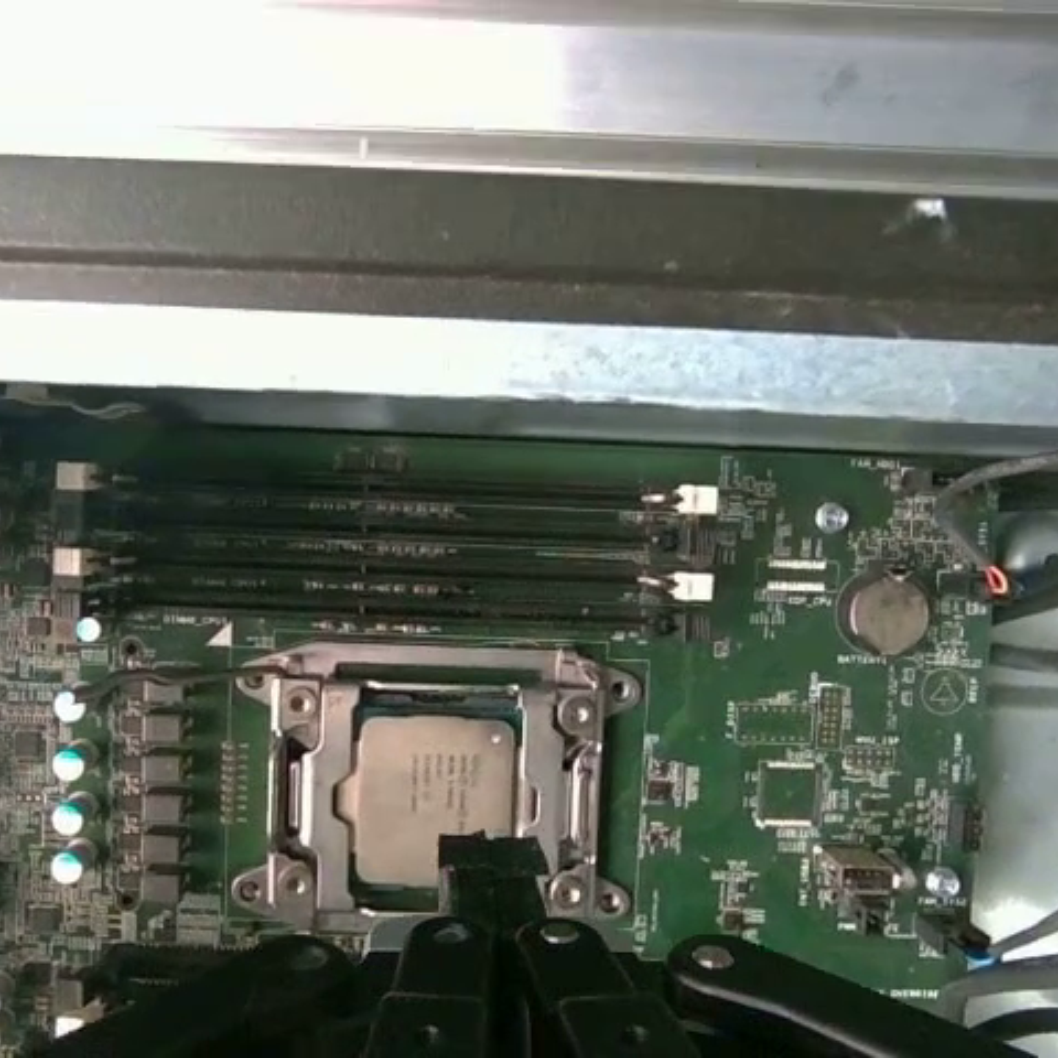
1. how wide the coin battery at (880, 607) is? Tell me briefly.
A grasp on the coin battery at (880, 607) requires a jaw opening of about 2.4 centimeters.
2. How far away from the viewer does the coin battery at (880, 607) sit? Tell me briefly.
Looking through the camera, the coin battery at (880, 607) is about 22.3 centimeters away.
